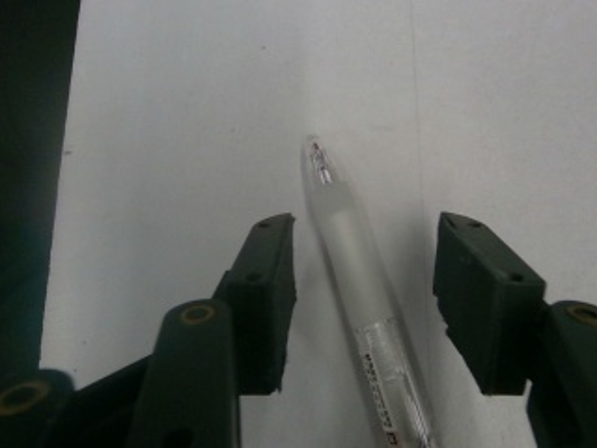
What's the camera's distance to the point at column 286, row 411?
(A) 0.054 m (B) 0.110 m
(B) 0.110 m

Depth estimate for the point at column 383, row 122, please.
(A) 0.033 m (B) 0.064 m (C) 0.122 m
(C) 0.122 m

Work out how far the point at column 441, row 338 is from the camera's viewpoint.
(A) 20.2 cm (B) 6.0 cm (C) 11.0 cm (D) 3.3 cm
(C) 11.0 cm

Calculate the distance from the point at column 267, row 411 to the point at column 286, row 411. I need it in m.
0.005 m

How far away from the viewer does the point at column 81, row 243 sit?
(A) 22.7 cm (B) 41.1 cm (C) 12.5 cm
(C) 12.5 cm

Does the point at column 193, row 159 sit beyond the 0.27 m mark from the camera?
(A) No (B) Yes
(A) No

